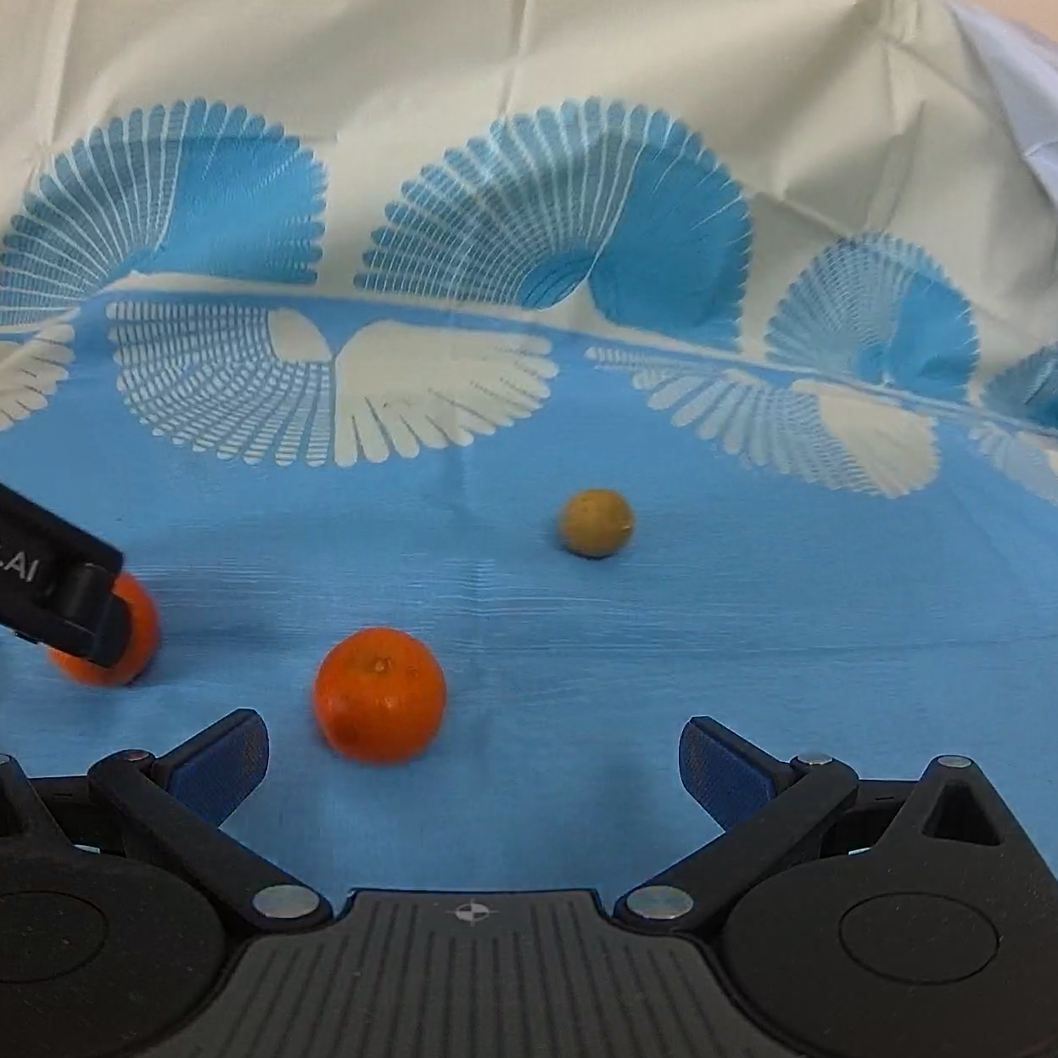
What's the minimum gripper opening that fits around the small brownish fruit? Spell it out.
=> Three centimetres.
